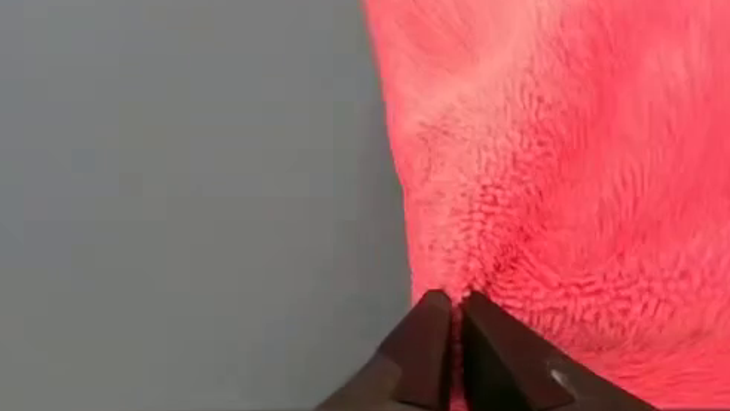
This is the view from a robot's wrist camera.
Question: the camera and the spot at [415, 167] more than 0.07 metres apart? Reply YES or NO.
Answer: YES

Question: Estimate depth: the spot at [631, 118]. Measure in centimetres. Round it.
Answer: 13 centimetres from the camera.

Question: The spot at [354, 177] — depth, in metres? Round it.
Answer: 0.17 metres.

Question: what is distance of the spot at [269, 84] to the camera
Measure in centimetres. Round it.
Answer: It's roughly 18 centimetres from the lens.

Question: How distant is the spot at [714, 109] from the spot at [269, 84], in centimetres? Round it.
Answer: The distance is about 14 centimetres.

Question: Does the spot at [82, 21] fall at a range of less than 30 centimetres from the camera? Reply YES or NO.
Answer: YES

